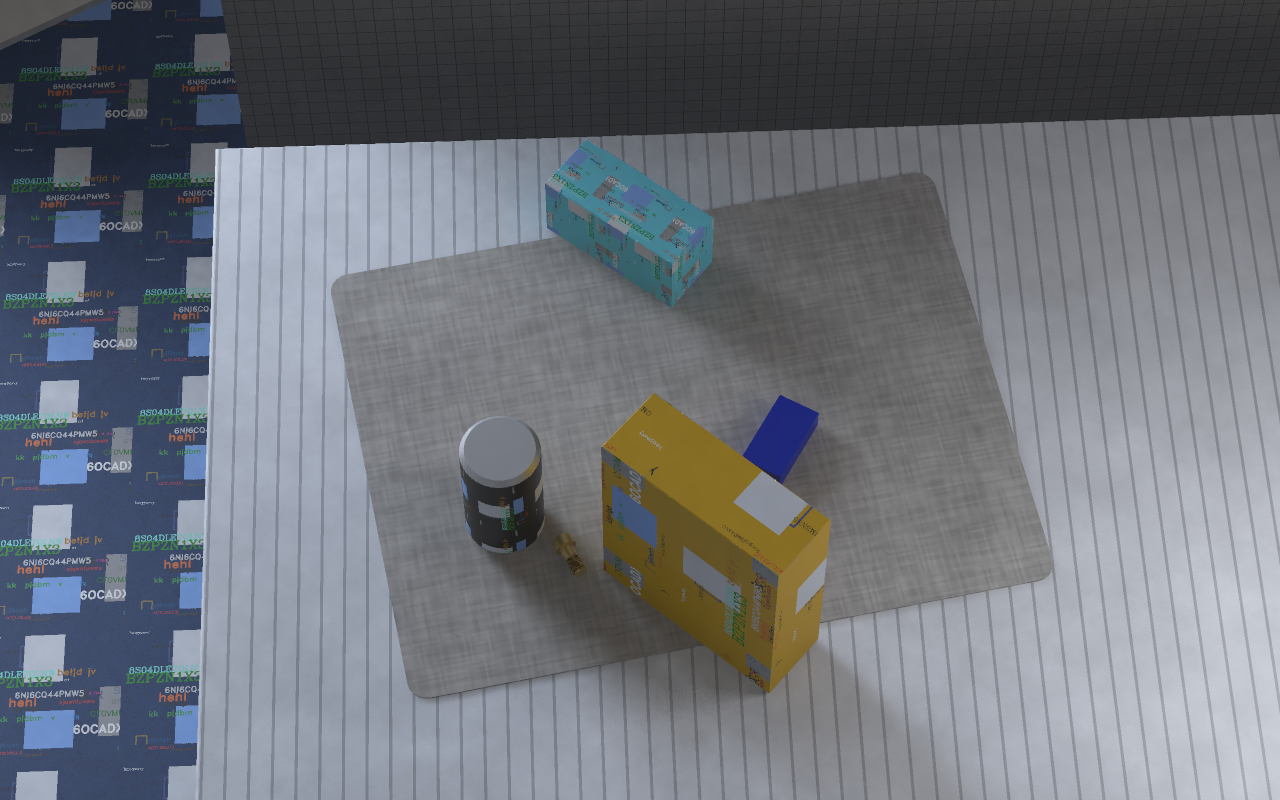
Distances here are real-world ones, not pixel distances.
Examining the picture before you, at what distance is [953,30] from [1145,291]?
1.501 feet

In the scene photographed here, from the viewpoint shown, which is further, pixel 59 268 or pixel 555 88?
pixel 59 268

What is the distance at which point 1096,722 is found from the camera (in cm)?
261.9

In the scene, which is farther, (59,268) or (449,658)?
(59,268)

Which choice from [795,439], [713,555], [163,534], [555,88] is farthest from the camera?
[163,534]

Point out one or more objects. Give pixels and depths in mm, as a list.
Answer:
- box [713,542]: 2489 mm
- can [502,484]: 2591 mm

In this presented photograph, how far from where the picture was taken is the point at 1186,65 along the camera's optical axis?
3.239 m

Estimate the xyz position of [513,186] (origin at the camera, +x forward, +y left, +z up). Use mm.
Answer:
(2881, 112, 189)

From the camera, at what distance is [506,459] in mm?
2600

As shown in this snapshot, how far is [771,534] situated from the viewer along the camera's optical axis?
246.8 centimetres

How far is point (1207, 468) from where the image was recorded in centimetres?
273.7

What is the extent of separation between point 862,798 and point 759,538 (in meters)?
0.258

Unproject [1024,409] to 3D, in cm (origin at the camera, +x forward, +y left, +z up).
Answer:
(276.6, -32.7, -0.8)

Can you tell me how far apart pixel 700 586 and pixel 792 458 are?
198 millimetres

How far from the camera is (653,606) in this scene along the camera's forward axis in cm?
266.7

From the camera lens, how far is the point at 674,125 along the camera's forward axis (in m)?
3.293

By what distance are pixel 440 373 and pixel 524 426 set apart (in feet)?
0.622

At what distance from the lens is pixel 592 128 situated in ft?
10.799
